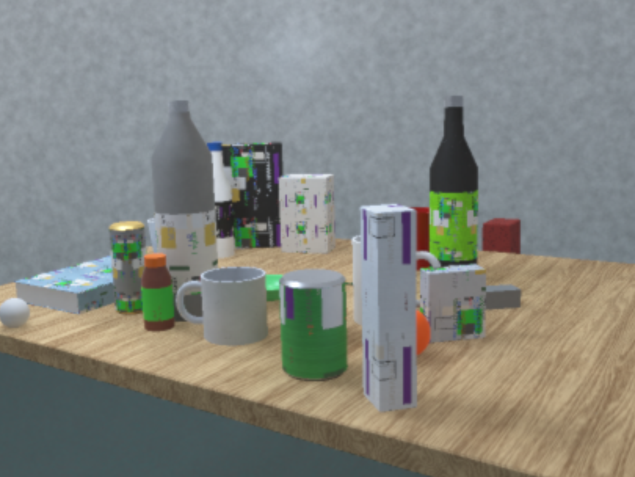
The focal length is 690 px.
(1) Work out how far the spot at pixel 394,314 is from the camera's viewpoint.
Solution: about 672 mm
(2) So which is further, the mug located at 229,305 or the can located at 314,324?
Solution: the mug
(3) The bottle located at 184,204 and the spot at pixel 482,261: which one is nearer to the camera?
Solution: the bottle located at 184,204
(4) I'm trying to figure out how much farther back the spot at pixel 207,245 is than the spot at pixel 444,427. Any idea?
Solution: about 319 mm
